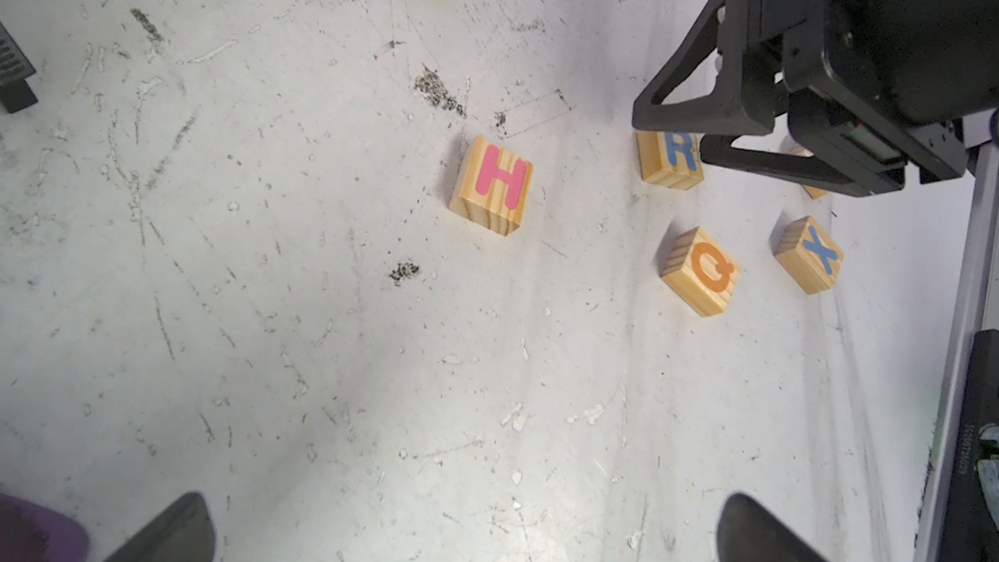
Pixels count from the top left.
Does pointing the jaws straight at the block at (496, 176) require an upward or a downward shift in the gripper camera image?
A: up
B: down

A

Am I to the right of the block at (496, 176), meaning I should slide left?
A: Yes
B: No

B

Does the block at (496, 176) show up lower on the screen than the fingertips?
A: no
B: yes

A

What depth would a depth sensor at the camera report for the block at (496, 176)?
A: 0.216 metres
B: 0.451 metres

A

